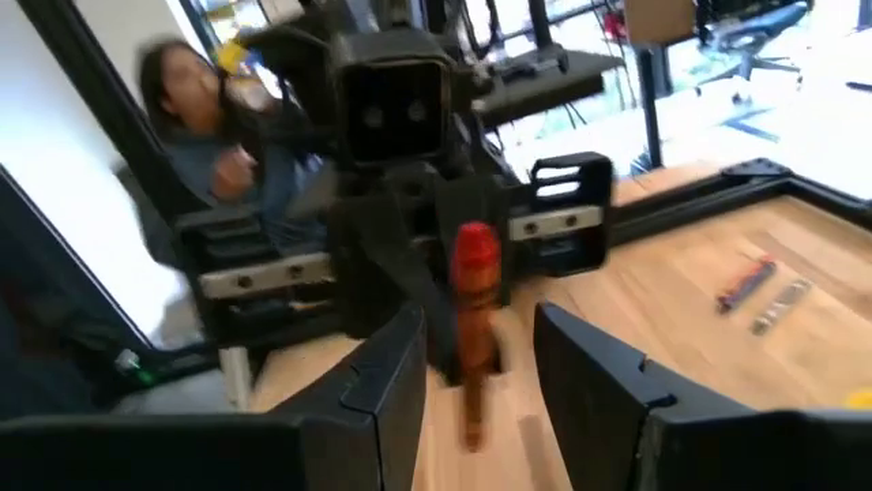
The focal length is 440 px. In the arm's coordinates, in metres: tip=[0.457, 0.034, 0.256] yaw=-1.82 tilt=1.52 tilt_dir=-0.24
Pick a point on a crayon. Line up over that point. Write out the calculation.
Crayon: pixel (474, 295)
Spot straight below the gripper: (487, 321)
Error right in the picture ≈ -0.001 m
Error up in the picture ≈ -0.005 m, ignoring height (the point only appears above the landing spot because of the viewpoint)
Picture right, in the arm's axes = (cos(yaw), sin(yaw)) = (cos(-1.82), sin(-1.82)) = (-0.247, -0.969)
Picture up, in the arm's axes = (-sin(yaw), cos(yaw)) = (0.969, -0.247)
Move = error right × picture right + error up × picture up = -0.001 × (-0.247, -0.969) + (-0.005) × (0.969, -0.247) = (-0.005, 0.002) m
New position = tip + move = (0.457, 0.034) + (-0.005, 0.002) = (0.452, 0.036) m
Distance to move = √((-0.005)² + 0.002²) = 0.005 m
Lined up before moving (within 0.02 m)? 0.005 < 0.02, so yes
